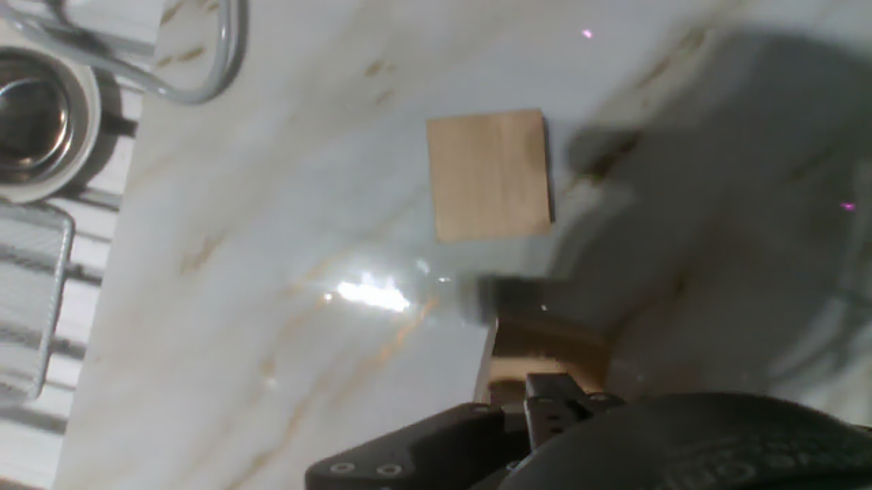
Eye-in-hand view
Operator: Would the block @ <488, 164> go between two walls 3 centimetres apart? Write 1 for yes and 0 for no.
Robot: 0
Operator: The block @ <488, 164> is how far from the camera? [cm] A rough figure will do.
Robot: 31
